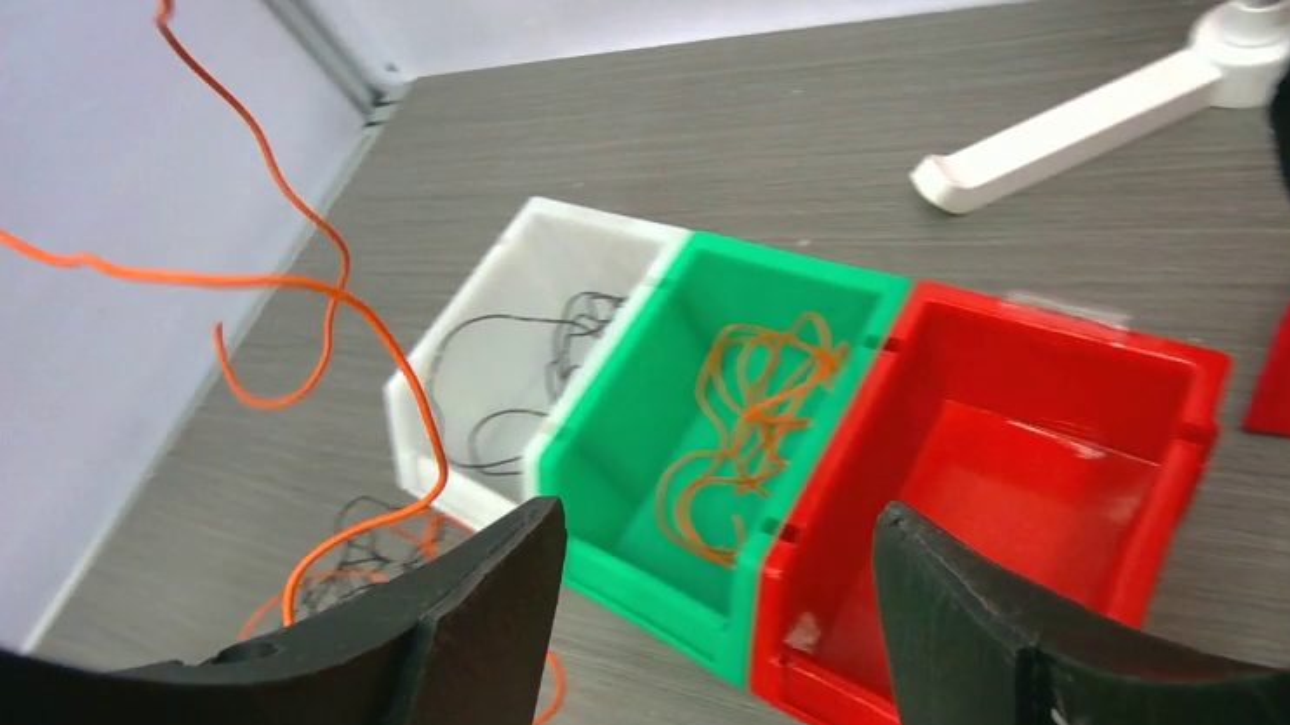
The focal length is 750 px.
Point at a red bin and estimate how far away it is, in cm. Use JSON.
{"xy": [1031, 426], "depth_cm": 34.9}
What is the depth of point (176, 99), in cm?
64.0
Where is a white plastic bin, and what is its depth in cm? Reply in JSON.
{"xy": [571, 251], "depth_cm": 45.0}
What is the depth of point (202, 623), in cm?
47.3
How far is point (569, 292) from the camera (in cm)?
47.3
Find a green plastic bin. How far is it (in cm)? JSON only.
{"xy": [637, 425], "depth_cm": 37.6}
